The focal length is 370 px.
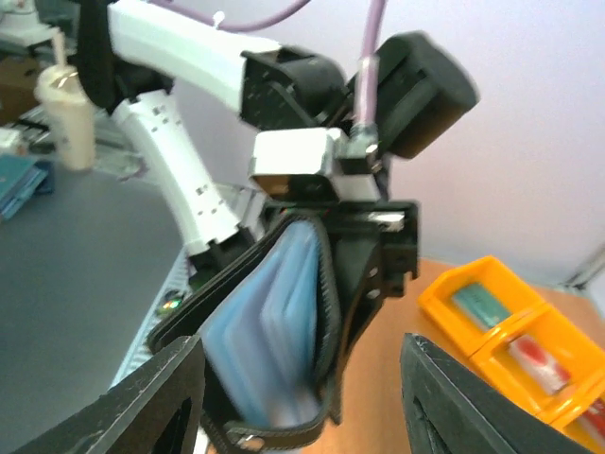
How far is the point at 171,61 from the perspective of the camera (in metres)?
0.346

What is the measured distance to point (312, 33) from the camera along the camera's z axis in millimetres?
581

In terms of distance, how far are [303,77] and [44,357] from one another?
45.3 cm

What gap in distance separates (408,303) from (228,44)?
51.8cm

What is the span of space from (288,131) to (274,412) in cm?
12.1

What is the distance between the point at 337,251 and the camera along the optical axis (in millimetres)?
204

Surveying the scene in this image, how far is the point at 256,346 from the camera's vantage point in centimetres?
13.5

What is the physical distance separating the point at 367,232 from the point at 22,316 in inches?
19.72

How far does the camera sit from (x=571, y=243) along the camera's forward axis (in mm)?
791

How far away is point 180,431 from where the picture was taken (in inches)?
3.21

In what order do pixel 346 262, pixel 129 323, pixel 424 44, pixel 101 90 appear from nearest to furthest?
pixel 346 262 → pixel 424 44 → pixel 101 90 → pixel 129 323

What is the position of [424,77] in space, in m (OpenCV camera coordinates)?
(0.076, -0.089, 0.225)

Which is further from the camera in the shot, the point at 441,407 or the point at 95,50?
the point at 95,50

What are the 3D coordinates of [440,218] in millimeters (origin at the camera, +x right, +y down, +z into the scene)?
(299, -11, 787)

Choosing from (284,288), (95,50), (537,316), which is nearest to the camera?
(284,288)

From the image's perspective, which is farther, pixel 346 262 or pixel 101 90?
pixel 101 90

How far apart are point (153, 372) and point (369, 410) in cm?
49.1

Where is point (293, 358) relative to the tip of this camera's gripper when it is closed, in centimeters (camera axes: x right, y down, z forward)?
(-0.3, 1.8, 4.7)

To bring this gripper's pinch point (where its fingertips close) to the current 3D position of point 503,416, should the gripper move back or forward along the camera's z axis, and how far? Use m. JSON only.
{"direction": "back", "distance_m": 0.039}

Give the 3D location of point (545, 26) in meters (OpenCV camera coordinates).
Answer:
(0.362, -0.290, 0.541)

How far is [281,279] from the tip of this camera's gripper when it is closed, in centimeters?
5.0

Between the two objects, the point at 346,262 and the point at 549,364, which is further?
the point at 549,364

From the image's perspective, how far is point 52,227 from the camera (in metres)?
0.602

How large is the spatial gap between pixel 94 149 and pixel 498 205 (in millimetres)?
815

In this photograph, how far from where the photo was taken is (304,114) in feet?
0.884

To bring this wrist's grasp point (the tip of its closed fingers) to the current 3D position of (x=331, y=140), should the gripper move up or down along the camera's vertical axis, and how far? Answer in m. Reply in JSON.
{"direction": "up", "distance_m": 0.072}

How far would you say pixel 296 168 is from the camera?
0.168 metres
